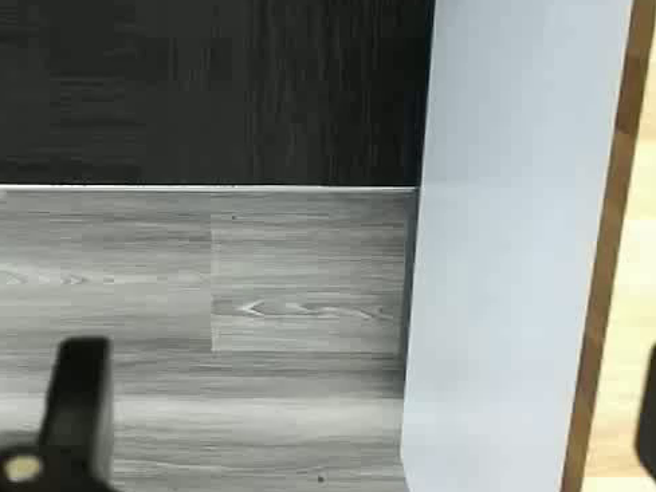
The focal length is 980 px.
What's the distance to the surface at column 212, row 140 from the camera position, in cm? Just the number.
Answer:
144.2
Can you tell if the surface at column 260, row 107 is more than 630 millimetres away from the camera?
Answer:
Yes
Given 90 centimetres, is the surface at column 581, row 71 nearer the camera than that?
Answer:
Yes
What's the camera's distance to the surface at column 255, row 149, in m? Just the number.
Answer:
1.453
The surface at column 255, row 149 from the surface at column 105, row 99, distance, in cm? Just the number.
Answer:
23.1
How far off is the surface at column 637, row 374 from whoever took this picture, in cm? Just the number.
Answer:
60.9
